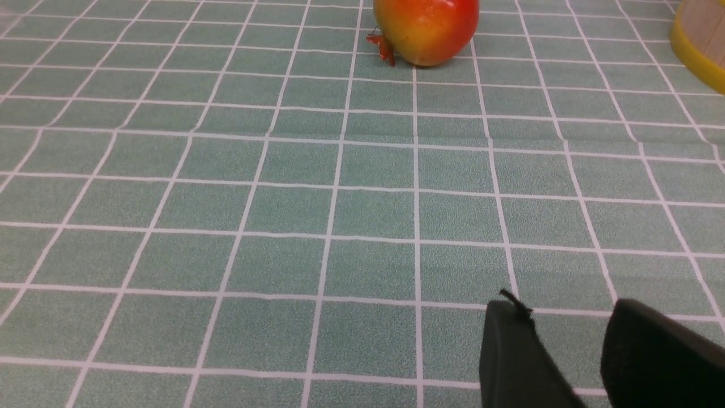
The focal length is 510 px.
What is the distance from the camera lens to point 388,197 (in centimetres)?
30.6

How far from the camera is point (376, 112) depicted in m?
0.366

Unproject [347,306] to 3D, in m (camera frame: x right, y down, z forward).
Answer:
(-0.009, 0.047, 0.252)

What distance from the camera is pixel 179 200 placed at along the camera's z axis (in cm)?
29.9

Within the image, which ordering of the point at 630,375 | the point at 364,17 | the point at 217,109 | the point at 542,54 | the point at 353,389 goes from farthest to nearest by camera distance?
the point at 364,17 → the point at 542,54 → the point at 217,109 → the point at 353,389 → the point at 630,375

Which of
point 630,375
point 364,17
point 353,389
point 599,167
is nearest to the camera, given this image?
point 630,375

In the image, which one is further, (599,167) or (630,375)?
(599,167)

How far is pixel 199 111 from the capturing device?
0.360 m

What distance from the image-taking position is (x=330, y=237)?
0.928 ft

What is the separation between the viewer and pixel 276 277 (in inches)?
10.35

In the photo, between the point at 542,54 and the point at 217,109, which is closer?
the point at 217,109

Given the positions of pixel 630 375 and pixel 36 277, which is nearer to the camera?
pixel 630 375

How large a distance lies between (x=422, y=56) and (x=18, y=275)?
0.963 feet

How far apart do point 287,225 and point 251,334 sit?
2.74 inches

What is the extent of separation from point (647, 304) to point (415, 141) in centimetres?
16.6

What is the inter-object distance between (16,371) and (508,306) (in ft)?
0.728

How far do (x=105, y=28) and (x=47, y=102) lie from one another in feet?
0.367

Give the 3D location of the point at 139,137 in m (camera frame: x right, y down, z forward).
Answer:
(-0.149, -0.048, 0.338)

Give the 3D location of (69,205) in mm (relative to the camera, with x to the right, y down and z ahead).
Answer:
(-170, -3, 294)

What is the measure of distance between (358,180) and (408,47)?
0.128 m

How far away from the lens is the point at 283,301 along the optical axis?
0.253m

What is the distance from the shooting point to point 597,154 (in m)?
0.340

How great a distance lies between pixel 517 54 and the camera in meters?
0.430
